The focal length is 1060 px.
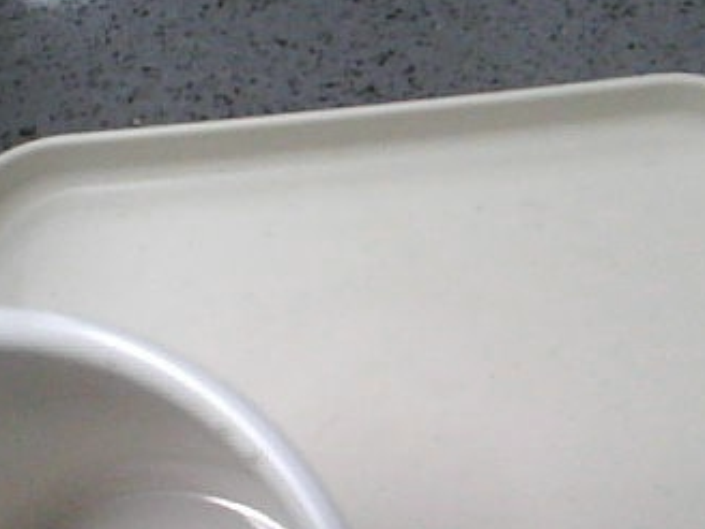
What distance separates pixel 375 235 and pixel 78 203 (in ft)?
0.255

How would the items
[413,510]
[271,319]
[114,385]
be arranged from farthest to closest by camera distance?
1. [271,319]
2. [413,510]
3. [114,385]

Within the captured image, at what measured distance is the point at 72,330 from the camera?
117mm

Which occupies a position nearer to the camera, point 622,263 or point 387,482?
point 387,482

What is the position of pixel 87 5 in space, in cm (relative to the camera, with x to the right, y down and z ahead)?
(-7.5, -7.3, 30.6)

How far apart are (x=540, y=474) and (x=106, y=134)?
13.7 cm

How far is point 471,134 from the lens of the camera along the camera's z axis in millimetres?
279

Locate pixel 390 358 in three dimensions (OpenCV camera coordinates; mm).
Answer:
(9, 23, 258)

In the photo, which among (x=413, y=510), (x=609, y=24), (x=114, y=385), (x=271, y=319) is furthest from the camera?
(x=609, y=24)

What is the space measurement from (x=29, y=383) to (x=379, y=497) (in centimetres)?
13.2

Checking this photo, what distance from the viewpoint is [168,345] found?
0.854ft

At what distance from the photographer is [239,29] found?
30.1cm

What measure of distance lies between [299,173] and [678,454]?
11.8 centimetres

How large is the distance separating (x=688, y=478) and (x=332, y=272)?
0.324 ft

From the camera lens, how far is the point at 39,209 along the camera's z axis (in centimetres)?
27.6

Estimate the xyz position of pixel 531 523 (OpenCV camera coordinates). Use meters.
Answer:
(0.041, 0.060, 0.240)

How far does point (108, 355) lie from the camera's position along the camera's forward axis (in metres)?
0.115

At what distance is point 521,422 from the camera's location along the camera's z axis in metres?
0.250

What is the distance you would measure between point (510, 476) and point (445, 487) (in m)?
0.015

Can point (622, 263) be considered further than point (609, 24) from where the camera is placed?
No

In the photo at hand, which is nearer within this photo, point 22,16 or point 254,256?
point 254,256

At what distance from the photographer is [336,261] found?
0.882 ft

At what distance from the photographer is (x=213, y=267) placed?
0.882 ft
